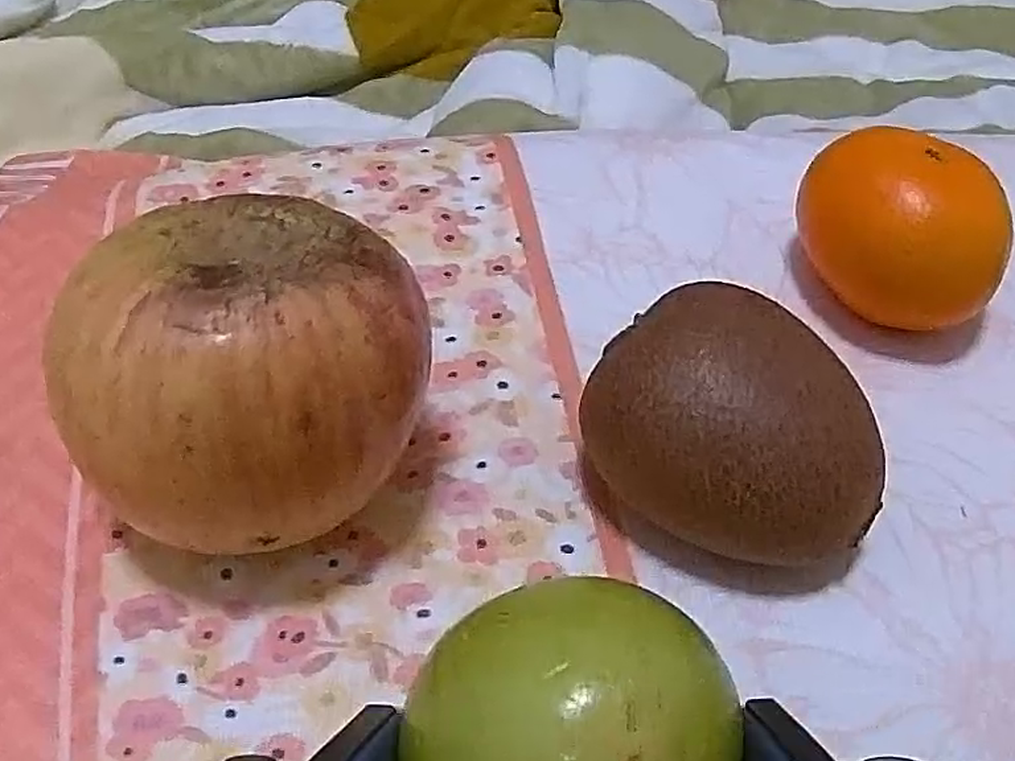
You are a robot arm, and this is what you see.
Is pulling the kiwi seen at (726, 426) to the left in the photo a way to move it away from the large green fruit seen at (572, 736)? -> No.
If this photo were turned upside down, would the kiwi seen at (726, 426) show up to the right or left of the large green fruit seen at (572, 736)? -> Left.
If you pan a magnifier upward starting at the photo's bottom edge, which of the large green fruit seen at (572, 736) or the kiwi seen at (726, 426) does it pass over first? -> The large green fruit.
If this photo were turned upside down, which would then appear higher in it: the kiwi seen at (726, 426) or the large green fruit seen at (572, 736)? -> The large green fruit.
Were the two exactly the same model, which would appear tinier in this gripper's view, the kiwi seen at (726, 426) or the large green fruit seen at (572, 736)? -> The kiwi.
